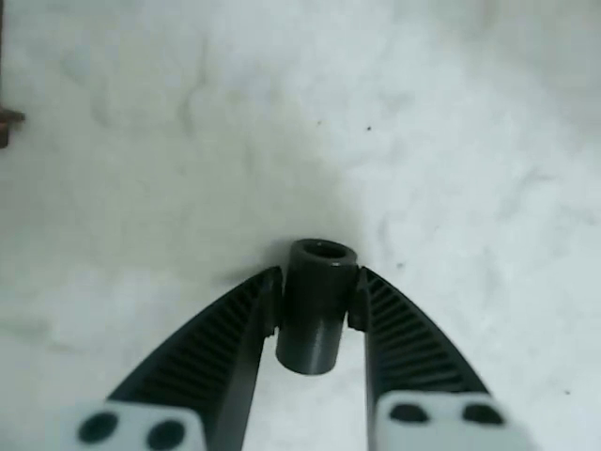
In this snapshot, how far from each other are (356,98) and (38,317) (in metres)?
0.110

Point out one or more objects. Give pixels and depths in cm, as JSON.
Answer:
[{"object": "black sleeve", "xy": [315, 329], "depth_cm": 11.6}]

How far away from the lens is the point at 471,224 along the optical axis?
0.119m

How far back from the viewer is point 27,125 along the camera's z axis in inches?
4.29

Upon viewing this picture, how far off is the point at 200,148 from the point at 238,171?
11 millimetres

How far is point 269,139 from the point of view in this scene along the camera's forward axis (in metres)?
0.111

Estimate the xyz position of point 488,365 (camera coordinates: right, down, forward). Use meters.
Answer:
(0.056, 0.043, 0.132)

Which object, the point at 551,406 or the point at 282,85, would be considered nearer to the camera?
the point at 282,85

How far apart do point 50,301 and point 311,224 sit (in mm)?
78

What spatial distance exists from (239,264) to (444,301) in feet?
0.200

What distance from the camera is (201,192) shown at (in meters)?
0.115

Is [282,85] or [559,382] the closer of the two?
[282,85]

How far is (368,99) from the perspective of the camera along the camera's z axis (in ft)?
0.359

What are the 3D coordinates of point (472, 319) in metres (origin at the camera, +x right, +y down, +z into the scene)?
(0.049, 0.028, 0.128)

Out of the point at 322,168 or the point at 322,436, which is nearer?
the point at 322,168

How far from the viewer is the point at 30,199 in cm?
11.4

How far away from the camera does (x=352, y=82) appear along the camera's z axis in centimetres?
10.8

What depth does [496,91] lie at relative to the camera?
0.360ft
